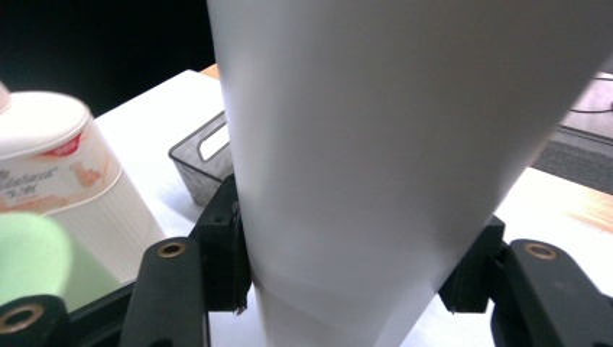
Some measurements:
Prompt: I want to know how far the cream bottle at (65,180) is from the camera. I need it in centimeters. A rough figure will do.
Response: Around 21 cm

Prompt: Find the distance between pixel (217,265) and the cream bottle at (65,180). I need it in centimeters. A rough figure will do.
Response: Around 19 cm

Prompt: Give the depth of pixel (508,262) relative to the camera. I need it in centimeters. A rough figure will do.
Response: Around 7 cm

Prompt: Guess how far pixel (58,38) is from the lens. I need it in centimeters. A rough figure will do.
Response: Around 72 cm

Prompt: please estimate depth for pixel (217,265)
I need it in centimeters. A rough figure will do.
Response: Around 8 cm

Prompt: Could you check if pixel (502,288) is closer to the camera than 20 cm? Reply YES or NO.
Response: YES

